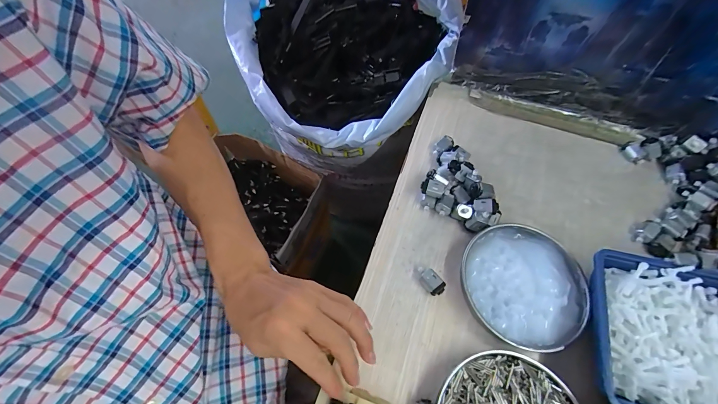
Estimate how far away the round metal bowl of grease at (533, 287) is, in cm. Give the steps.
Endpoints: (462, 287), (588, 287)
True span ≈ 13.9 cm
Apparent span = 588 − 462 = 126 px
Focal length ≈ 310 px
Depth = focal length × true span ÷ apparent span = 310 × 13.9 ÷ 126 = 34.2 cm
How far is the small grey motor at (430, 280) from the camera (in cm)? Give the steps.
Endpoints: (421, 271), (442, 293)
True span ≈ 3.4 cm
Apparent span = √((442 − 421)² + (293 − 271)²) = 30 px
Depth = focal length × true span ÷ apparent span = 310 × 3.4 ÷ 30 = 35.1 cm
